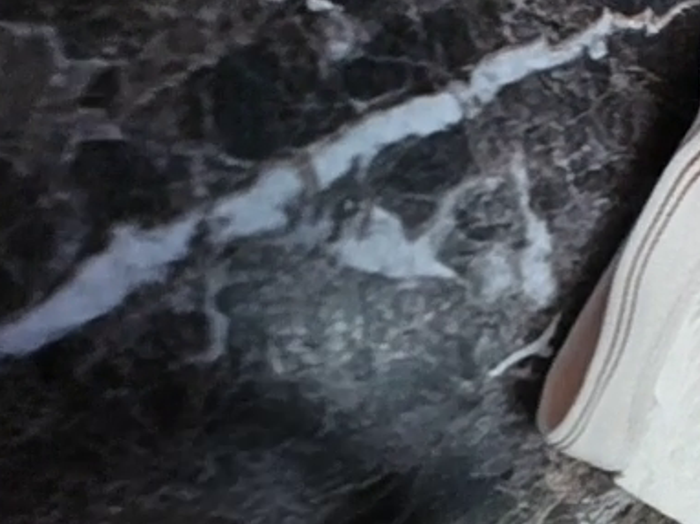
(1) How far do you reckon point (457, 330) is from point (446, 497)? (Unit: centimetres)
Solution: approx 3.1 centimetres
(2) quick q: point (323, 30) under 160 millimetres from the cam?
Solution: Yes
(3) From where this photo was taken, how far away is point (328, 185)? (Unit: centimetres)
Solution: Depth: 7.9 centimetres.
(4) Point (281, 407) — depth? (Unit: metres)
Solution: The depth is 0.083 metres.
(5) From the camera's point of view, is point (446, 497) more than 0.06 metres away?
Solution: Yes
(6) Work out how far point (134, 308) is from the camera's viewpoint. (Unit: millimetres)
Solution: 70 millimetres from the camera.
